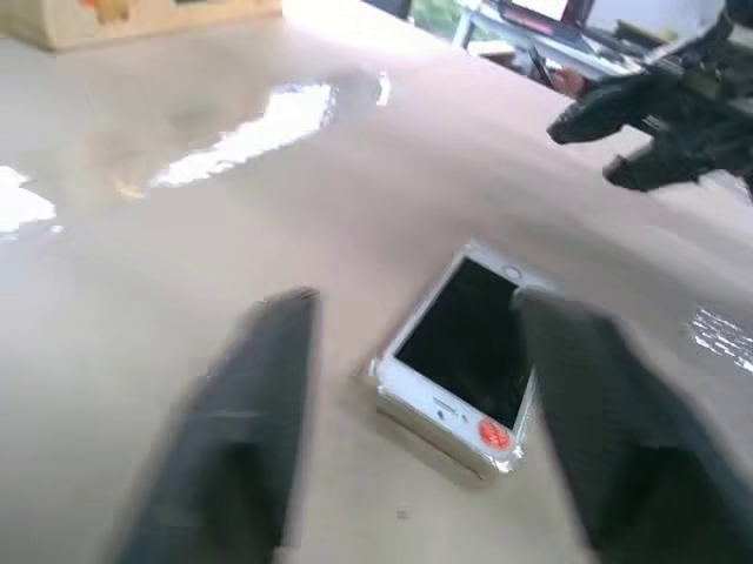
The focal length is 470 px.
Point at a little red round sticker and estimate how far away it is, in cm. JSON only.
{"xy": [495, 437], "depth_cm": 15.5}
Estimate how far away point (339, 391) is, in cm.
15.5
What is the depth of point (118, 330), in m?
0.145
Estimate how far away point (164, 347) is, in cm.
14.5
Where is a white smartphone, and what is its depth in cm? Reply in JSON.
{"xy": [455, 378], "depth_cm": 16.8}
